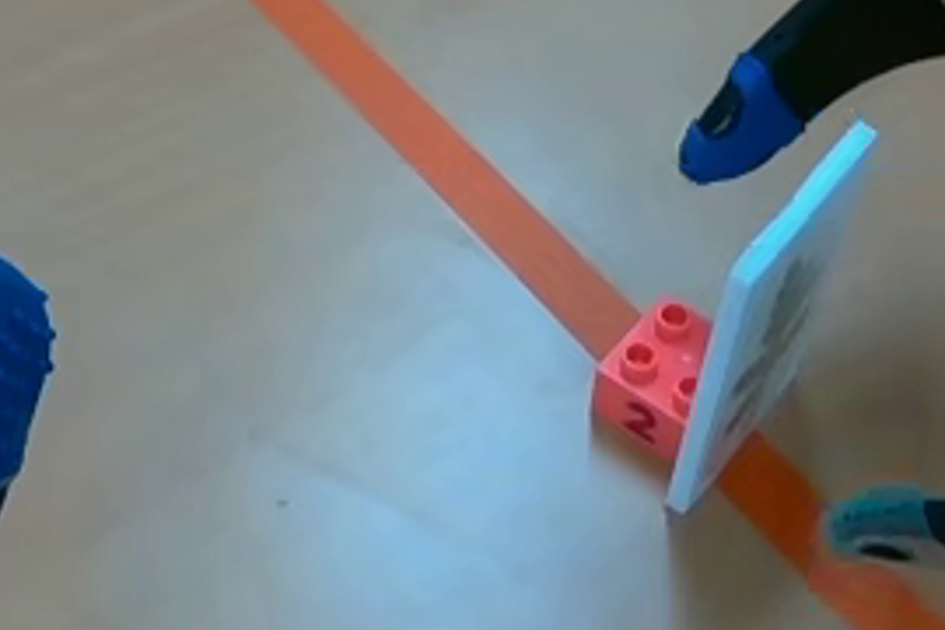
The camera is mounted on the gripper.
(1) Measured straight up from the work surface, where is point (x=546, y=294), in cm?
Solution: Around 0.0 centimetres
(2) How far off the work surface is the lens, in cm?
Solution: Around 31.3 centimetres
